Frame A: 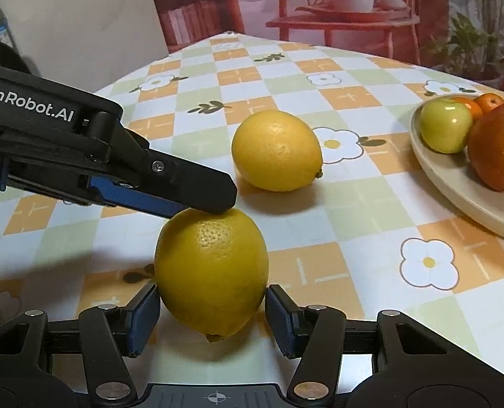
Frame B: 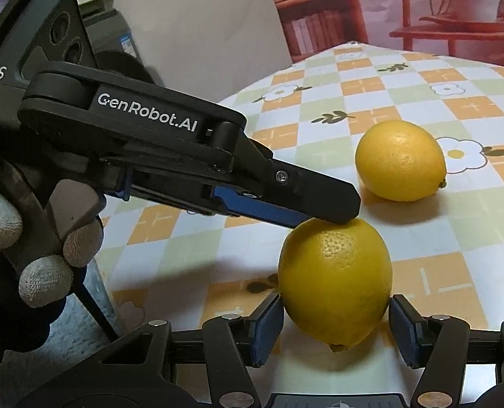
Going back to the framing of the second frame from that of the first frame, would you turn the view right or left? left
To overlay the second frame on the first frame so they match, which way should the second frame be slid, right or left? left
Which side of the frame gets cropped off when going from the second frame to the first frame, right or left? left
